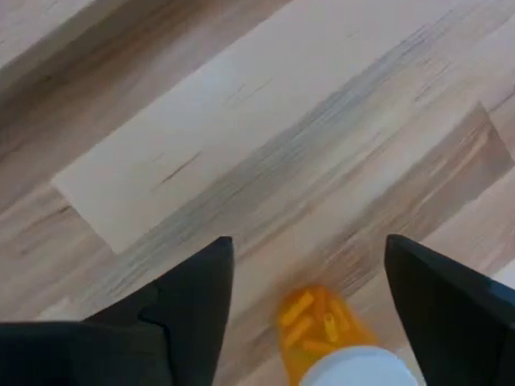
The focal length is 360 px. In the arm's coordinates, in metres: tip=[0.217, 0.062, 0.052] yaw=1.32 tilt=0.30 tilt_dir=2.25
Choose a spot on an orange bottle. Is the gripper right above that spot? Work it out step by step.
Orange bottle: pixel (320, 331)
Where the gripper would land: (276, 217)
Offset right in the picture ~ 0.014 m
Offset up in the picture ~ -0.045 m
Picture right, in the arm's axes = (cos(yaw), sin(yaw)) = (cos(1.32), sin(1.32)) = (0.248, 0.969)
Picture up, in the arm's axes = (-sin(yaw), cos(yaw)) = (-0.969, 0.248)
Move = offset right * picture right + offset up * picture up = 0.014 * (0.248, 0.969) + (-0.045) * (-0.969, 0.248) = (0.047, 0.002) m
Goal = tip + move = (0.217, 0.062) + (0.047, 0.002) = (0.264, 0.064) m
Distance to move = sqrt(0.047**2 + 0.002**2) = 0.047 m
Lined up (within 0.02 m)? 0.047 >= 0.02, so no
